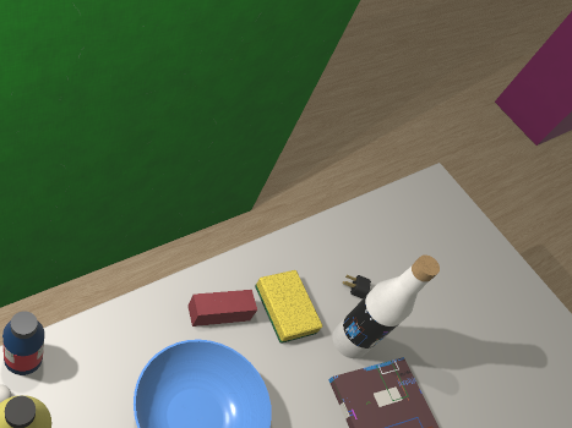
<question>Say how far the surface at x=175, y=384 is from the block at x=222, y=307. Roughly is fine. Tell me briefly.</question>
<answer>Straight line: 128 millimeters.</answer>
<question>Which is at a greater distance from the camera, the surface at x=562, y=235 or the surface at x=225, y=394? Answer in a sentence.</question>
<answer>The surface at x=562, y=235 is farther.</answer>
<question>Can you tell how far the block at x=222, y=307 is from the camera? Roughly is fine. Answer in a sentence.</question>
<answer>The camera is 893 millimeters from the block at x=222, y=307.</answer>
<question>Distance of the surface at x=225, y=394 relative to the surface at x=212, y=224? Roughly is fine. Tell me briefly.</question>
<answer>Best guess: 1002 millimeters.</answer>
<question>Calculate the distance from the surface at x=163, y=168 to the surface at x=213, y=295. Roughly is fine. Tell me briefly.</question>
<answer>Estimated: 575 millimeters.</answer>
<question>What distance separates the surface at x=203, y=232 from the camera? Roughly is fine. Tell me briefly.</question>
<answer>1799 millimeters.</answer>
